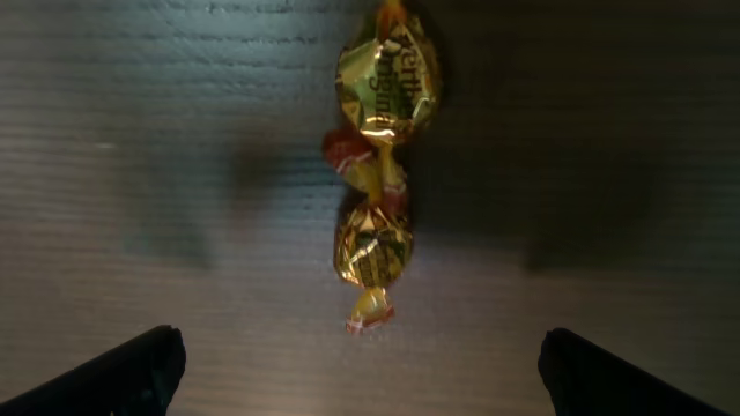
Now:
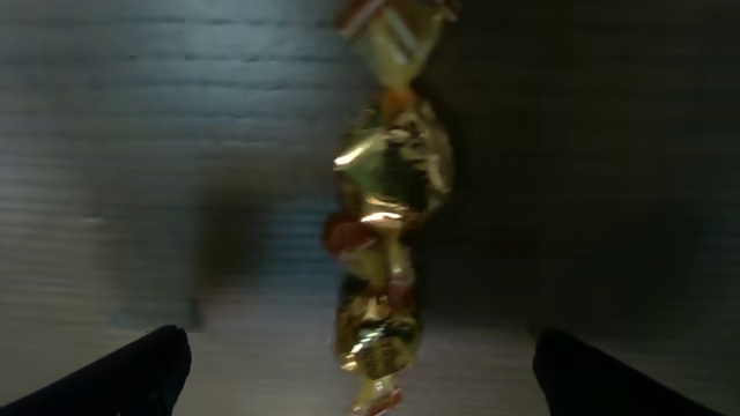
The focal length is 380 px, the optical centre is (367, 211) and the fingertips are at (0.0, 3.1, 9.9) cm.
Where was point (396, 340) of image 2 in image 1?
[388, 249]
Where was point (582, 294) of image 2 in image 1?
[562, 214]
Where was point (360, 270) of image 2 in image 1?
[357, 183]
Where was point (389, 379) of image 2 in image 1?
[382, 295]
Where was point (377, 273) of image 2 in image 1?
[373, 187]
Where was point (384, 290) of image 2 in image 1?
[379, 203]
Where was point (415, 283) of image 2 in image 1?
[407, 198]
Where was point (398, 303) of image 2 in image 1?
[391, 212]
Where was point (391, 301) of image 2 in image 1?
[385, 210]
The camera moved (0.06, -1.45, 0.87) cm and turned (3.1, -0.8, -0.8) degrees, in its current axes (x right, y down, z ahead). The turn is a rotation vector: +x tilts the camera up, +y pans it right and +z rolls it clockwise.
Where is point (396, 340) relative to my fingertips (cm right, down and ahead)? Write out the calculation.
Match in image 1: (388, 249)
Lens distortion: small
With the camera's turn undone = (388, 249) rotated by (-3.1, 0.8, 0.8) degrees = (393, 270)
Disparity in y = 270 - 340 = -70 px
Pixels from centre = 270 - 211 = 59 px
Depth = (focal length * move down - pixels from centre * move ahead) / disparity = (380 * (-1.45) - 59 * 0.87) / (-70) = (-551 - 51.33) / (-70) = -602.33 / (-70) = 8.6 cm
Right of the camera = (x - centre x) * depth / focal length = (396 - 367) * 8.6 / 380 = 0.7 cm
Down from the camera = (y - centre y) * depth / focal length = (340 - 211) * 8.6 / 380 = 2.9 cm
Offset = (right, down, depth) - fingertips = (0.7, 2.9, 8.6) - (0.0, 3.1, 9.9) = (0.7, -0.2, -1.3) cm
Between the fingers? yes
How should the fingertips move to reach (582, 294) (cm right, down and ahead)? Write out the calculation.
Match in image 1: (562, 214)
Lens distortion: small
With the camera's turn undone = (562, 214) rotated by (-3.1, 0.8, 0.8) degrees = (569, 237)
Disparity in y = 237 - 294 = -57 px
Pixels from centre = 237 - 211 = 26 px
Depth = (focal length * move down - pixels from centre * move ahead) / disparity = (380 * (-1.45) - 26 * 0.87) / (-57) = (-551 - 22.62) / (-57) = -573.62 / (-57) = 10.1 cm
Right of the camera = (x - centre x) * depth / focal length = (582 - 367) * 10.1 / 380 = 5.7 cm
Down from the camera = (y - centre y) * depth / focal length = (294 - 211) * 10.1 / 380 = 2.2 cm
Offset = (right, down, depth) - fingertips = (5.7, 2.2, 10.1) - (0.0, 3.1, 9.9) = (5.7, -0.9, 0.2) cm
Between the fingers? no
